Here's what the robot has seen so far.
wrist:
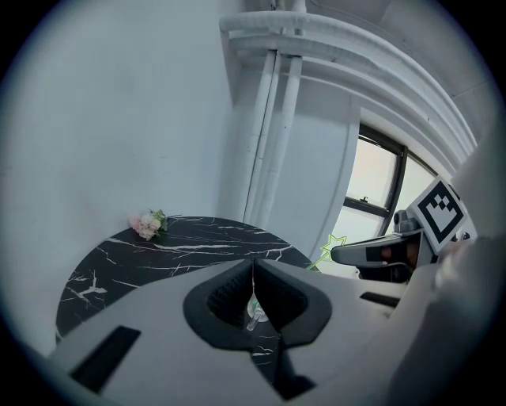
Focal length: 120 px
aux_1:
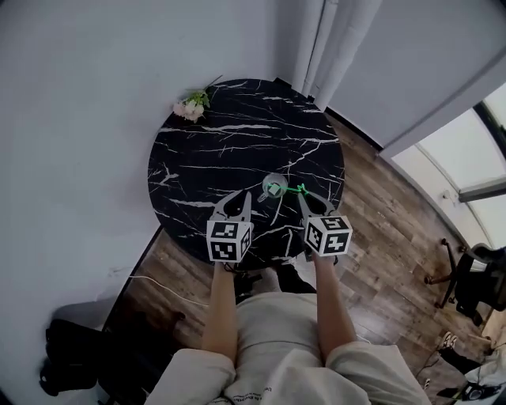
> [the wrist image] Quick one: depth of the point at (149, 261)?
287 millimeters
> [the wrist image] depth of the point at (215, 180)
1069 millimeters
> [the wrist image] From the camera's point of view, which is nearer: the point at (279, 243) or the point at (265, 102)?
the point at (279, 243)
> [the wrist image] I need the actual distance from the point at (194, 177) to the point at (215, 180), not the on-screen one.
302 millimeters
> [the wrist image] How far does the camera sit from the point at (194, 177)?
774 millimeters
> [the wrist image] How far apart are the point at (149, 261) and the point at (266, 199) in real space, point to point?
752 millimeters
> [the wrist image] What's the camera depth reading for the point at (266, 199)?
866 millimeters
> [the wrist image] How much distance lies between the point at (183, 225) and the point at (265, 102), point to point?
960 millimeters
